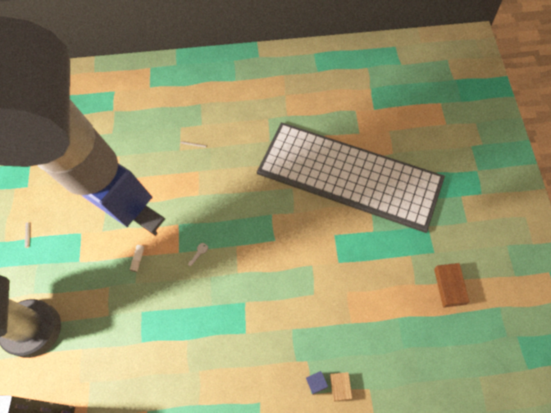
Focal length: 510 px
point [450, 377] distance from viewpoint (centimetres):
86.7
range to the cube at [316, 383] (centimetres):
85.2
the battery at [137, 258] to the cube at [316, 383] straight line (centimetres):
40.4
